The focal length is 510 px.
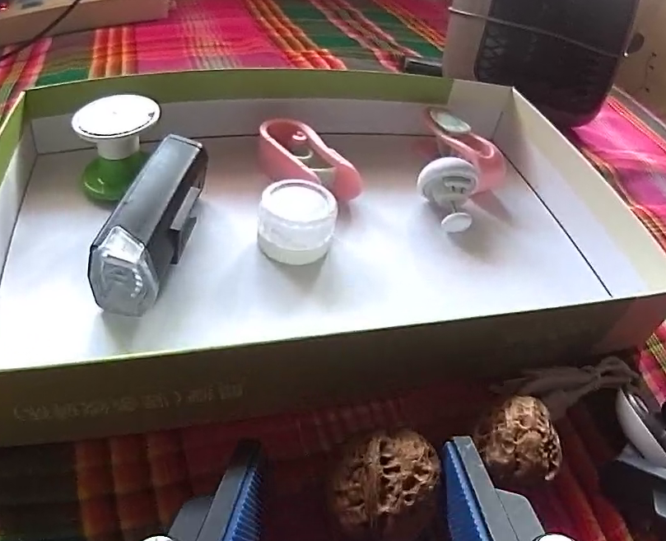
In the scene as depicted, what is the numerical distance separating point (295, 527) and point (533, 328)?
0.085 metres

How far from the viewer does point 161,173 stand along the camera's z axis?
6.24 inches

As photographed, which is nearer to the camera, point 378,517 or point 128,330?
point 378,517

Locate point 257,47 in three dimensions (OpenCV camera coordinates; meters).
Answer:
(-0.052, -0.154, 0.323)

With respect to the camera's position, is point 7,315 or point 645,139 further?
point 645,139

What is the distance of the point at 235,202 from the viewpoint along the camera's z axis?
19.5 centimetres

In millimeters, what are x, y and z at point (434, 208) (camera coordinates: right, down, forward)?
(43, -27, 213)

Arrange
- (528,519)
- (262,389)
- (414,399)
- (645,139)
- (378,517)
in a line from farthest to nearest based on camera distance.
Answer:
(645,139), (414,399), (262,389), (378,517), (528,519)

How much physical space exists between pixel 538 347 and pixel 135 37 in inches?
13.00

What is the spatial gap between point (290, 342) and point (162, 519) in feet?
0.182

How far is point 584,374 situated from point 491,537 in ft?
0.299

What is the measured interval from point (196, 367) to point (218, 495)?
1.14 inches

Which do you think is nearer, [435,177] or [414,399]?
[414,399]

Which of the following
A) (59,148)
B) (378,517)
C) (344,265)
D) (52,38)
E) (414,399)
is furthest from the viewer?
(52,38)

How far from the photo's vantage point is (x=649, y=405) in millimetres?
158

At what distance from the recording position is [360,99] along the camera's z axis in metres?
0.231

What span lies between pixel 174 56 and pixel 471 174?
0.213 meters

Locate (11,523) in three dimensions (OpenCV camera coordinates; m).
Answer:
(-0.084, 0.062, 0.099)

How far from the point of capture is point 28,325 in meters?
0.139

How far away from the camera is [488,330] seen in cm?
12.9

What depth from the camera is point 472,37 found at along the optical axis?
0.267 m

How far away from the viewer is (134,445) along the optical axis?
12.2 centimetres

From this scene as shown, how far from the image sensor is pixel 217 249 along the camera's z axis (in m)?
0.176
